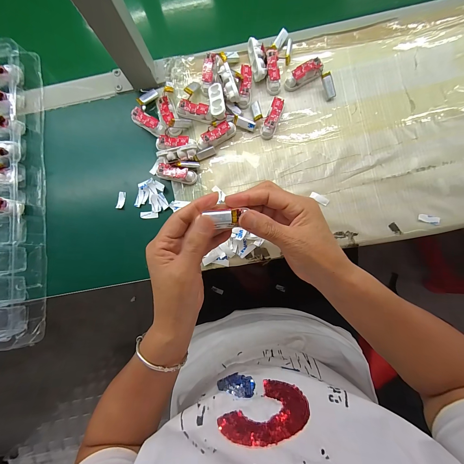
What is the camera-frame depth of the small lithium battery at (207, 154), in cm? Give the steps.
Edge pixels: (195, 157), (215, 150)
Real span across the line of sight ≈ 3.3 cm
Span in the image = √((215 - 195)² + (157 - 150)²) = 21 px
Focal length ≈ 220 px
Distance = focal length · real span / span in the image = 220 · 3.3 / 21 = 34.6 cm
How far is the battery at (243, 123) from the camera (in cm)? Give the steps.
Edge pixels: (233, 119), (255, 128)
Real span across the line of sight ≈ 3.5 cm
Span in the image = √((255 - 233)² + (128 - 119)²) = 24 px
Distance = focal length · real span / span in the image = 220 · 3.5 / 24 = 32.1 cm
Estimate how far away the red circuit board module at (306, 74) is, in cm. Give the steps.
Edge pixels: (284, 85), (323, 64)
Real span across the line of sight ≈ 6.6 cm
Span in the image = √((323 - 284)² + (85 - 64)²) = 44 px
Distance = focal length · real span / span in the image = 220 · 6.6 / 44 = 33.0 cm
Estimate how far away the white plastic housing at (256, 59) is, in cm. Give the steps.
Edge pixels: (252, 37), (261, 80)
Real span across the line of sight ≈ 6.8 cm
Span in the image = √((261 - 252)² + (80 - 37)²) = 44 px
Distance = focal length · real span / span in the image = 220 · 6.8 / 44 = 34.0 cm
